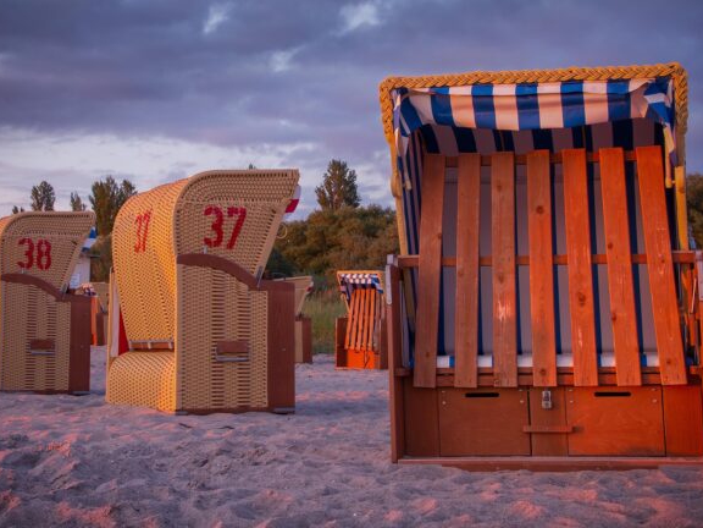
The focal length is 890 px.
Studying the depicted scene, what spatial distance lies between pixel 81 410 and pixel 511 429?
4455 millimetres

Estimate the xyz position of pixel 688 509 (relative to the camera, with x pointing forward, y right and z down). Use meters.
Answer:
(3.81, 1.42, 1.03)

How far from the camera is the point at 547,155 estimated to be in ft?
17.8

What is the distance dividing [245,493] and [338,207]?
146ft

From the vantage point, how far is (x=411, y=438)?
5.16m

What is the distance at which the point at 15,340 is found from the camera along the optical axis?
955 cm

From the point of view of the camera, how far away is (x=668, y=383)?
16.1 feet

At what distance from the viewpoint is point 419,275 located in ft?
17.4

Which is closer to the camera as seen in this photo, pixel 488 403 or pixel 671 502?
pixel 671 502

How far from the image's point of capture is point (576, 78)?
4859 mm

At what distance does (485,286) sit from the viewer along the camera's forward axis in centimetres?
549

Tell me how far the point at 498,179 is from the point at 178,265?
317cm

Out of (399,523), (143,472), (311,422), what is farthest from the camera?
(311,422)

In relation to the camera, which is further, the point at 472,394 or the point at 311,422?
the point at 311,422

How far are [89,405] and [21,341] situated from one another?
161 cm

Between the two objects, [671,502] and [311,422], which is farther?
[311,422]

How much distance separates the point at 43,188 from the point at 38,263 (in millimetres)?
43283

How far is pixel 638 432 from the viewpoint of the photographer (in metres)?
4.99

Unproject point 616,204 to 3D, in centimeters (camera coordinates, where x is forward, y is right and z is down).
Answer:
(525, 154, -34)

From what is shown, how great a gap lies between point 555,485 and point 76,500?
232cm

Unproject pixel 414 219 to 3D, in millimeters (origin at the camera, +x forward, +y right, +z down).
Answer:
(5395, 378, -268)

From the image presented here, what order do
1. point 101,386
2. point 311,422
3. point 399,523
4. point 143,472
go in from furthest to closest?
1. point 101,386
2. point 311,422
3. point 143,472
4. point 399,523

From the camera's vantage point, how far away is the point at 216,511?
12.9 feet
